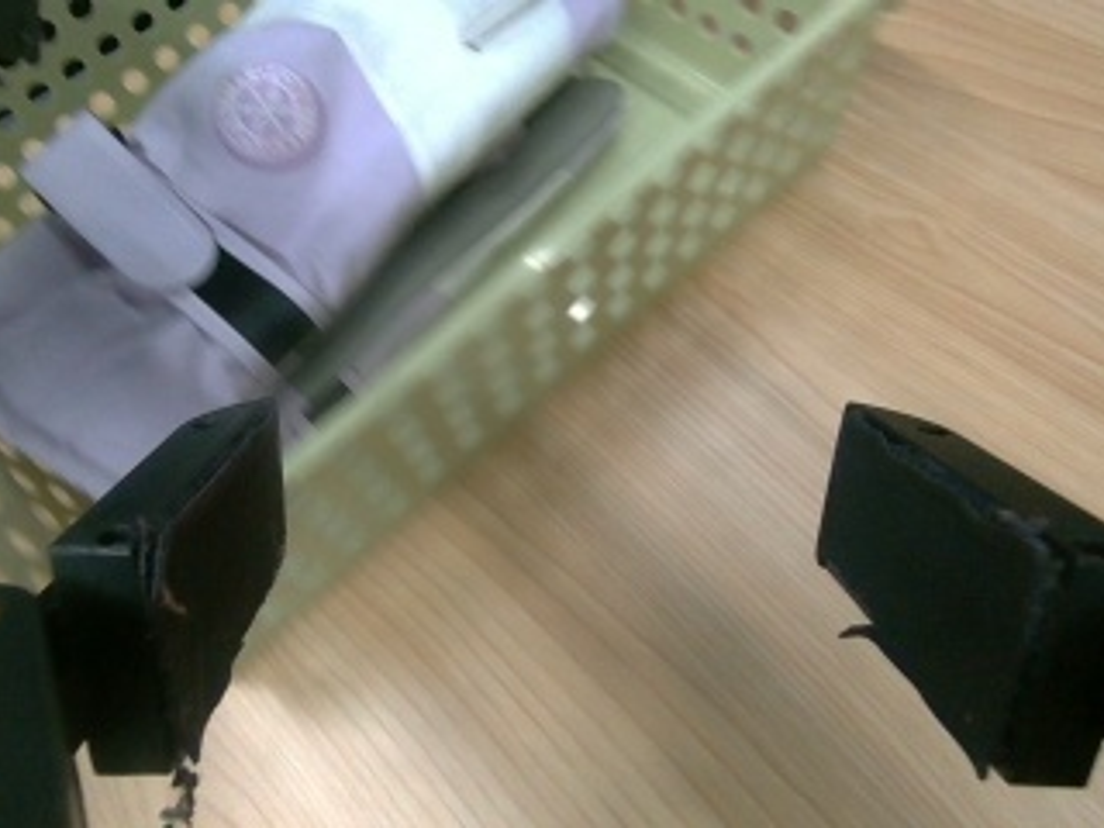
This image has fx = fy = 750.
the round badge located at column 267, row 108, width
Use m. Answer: about 0.028 m
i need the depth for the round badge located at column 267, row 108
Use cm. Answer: about 20.5 cm
